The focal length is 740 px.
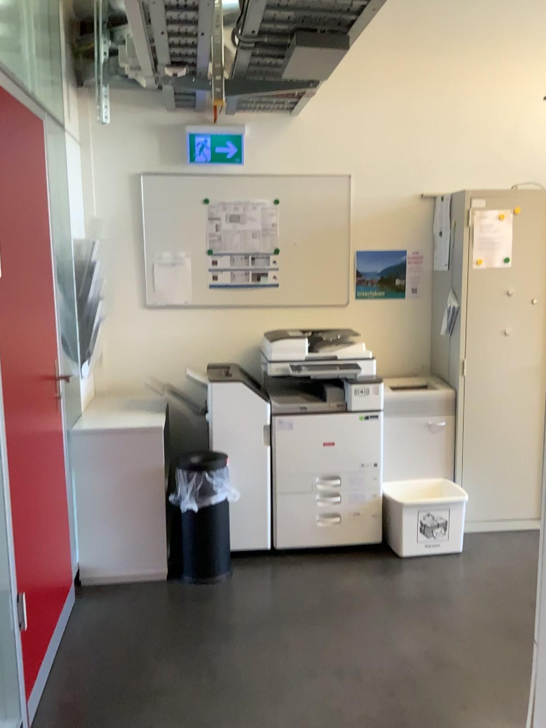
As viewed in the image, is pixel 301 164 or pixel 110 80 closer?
pixel 110 80

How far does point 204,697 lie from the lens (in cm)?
262

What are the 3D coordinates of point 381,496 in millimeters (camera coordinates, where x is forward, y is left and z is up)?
(3868, -571, -702)

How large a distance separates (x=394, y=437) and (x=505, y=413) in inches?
25.4

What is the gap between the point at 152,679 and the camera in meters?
2.74

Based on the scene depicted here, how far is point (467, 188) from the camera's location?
4.32 meters

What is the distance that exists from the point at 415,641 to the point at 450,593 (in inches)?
19.4

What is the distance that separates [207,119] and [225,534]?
7.62 feet

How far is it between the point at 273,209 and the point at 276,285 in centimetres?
44

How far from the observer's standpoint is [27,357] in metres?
2.63

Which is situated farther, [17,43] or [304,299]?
[304,299]

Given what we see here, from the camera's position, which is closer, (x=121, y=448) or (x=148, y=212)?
(x=121, y=448)

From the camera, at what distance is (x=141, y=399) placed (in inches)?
160

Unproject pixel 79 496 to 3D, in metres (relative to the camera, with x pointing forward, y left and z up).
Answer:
(3.51, 0.92, -0.63)

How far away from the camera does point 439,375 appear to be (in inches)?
168

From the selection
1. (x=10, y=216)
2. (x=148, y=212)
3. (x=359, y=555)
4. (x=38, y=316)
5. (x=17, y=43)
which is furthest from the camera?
(x=148, y=212)

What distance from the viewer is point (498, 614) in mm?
3175

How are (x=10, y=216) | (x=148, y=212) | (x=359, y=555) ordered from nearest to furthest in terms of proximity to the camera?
1. (x=10, y=216)
2. (x=359, y=555)
3. (x=148, y=212)

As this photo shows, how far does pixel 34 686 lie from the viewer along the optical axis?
99.1 inches

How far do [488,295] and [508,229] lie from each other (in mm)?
368

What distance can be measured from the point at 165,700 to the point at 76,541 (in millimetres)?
1133

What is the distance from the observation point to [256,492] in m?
3.80

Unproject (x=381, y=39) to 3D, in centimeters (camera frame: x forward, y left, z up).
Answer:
(421, -61, 185)
